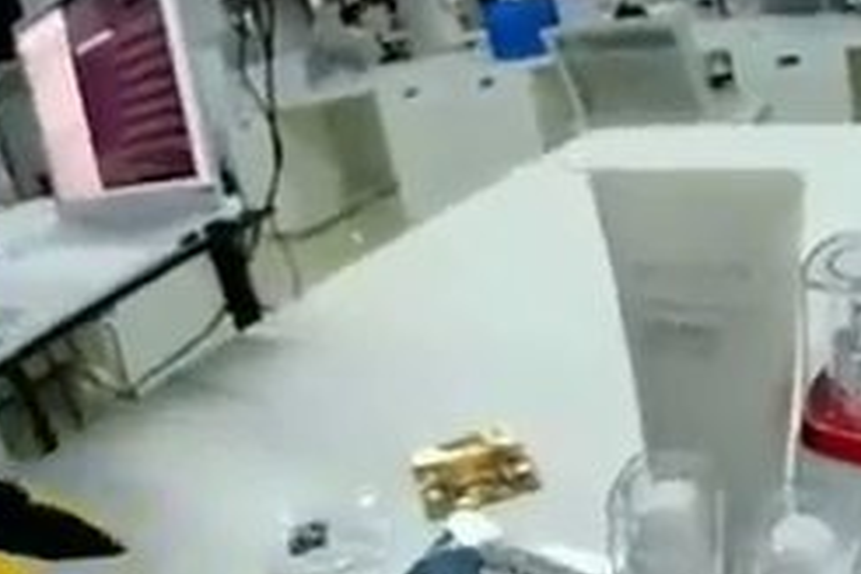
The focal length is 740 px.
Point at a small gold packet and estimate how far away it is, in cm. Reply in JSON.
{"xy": [477, 467], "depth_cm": 41.9}
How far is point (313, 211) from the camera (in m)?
3.766
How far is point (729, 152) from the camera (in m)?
0.880
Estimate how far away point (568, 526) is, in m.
0.354
